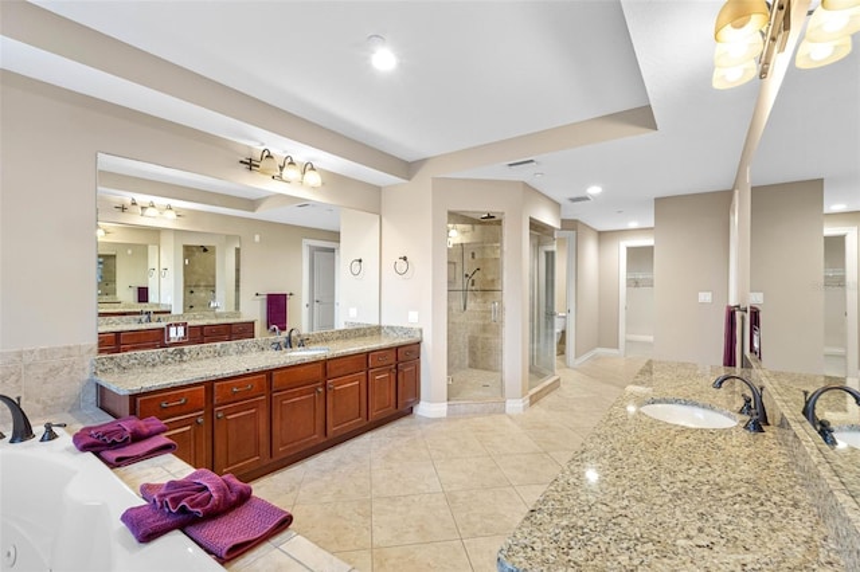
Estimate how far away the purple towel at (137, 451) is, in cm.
167.5
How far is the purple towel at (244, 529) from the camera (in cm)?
114.9
